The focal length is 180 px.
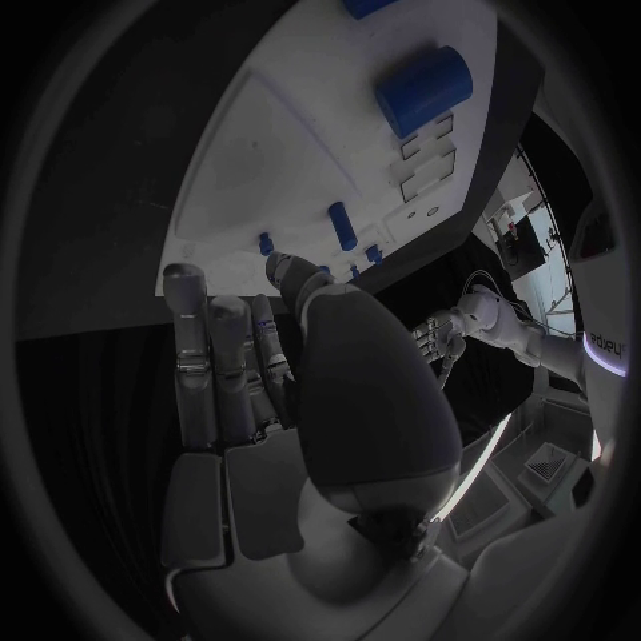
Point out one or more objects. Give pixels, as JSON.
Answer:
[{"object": "thick blue cylinder", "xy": [423, 88]}]

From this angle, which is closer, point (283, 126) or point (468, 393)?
point (283, 126)

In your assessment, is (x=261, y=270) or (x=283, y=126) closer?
(x=283, y=126)

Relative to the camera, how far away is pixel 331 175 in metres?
0.124

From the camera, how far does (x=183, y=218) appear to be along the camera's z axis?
96 mm

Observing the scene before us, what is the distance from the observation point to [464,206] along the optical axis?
0.268 metres

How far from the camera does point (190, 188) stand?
84mm

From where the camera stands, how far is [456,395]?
972mm

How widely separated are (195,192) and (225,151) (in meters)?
0.029

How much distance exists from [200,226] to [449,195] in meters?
0.332

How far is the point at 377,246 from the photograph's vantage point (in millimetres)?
287

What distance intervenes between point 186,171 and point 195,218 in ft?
0.090

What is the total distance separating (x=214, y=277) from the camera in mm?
192

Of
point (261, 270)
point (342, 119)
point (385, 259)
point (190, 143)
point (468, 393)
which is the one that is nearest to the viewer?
point (190, 143)

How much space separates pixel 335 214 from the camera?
0.508 ft

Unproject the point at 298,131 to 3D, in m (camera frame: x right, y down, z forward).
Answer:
(-0.010, -0.089, 0.083)

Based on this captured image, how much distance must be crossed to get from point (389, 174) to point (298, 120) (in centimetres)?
12.0

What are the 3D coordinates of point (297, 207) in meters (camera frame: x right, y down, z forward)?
(-0.016, -0.077, 0.142)
